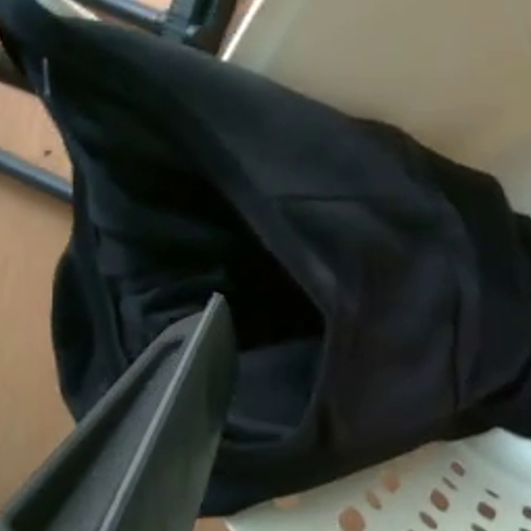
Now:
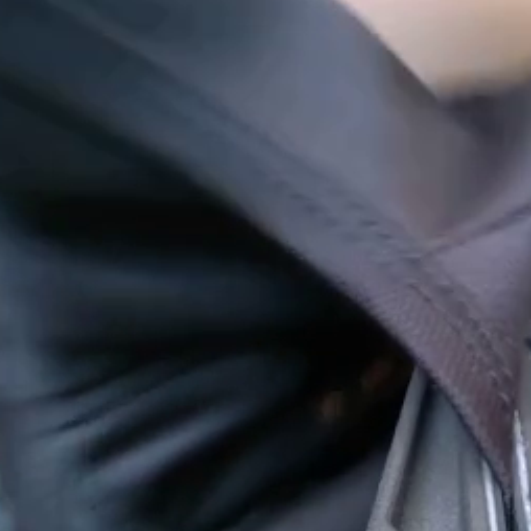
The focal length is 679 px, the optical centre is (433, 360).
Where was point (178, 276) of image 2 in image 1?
[184, 229]
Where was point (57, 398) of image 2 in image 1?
[127, 288]
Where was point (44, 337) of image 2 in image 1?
[122, 258]
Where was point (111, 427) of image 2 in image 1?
[154, 303]
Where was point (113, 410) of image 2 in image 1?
[154, 295]
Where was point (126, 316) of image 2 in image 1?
[160, 247]
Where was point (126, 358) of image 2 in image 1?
[160, 270]
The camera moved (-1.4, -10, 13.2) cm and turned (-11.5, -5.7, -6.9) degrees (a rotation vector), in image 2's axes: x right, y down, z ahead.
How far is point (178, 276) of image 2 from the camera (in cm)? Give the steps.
In image 1: (184, 229)
Lens distortion: small
Without the rotation = (184, 229) rotated by (11.5, 5.7, 6.9) degrees = (271, 60)
Shift in y = 60 - 276 = -216 px
Pixels from centre = 60 - 360 = -300 px
Depth = (focal length * move down - pixels from centre * move ahead) / shift = (679 * (-10) - (-300) * 13.2) / (-216) = (-6790 - (-3960)) / (-216) = -2830 / (-216) = 13.1 cm
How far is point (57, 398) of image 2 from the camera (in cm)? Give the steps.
In image 1: (127, 288)
Lens distortion: small
Without the rotation = (127, 288) rotated by (11.5, 5.7, 6.9) degrees = (212, 118)
Shift in y = 118 - 398 = -280 px
Pixels from centre = 118 - 360 = -242 px
Depth = (focal length * move down - pixels from centre * move ahead) / shift = (679 * (-10) - (-242) * 13.2) / (-280) = (-6790 - (-3194.4)) / (-280) = -3595.6 / (-280) = 12.8 cm
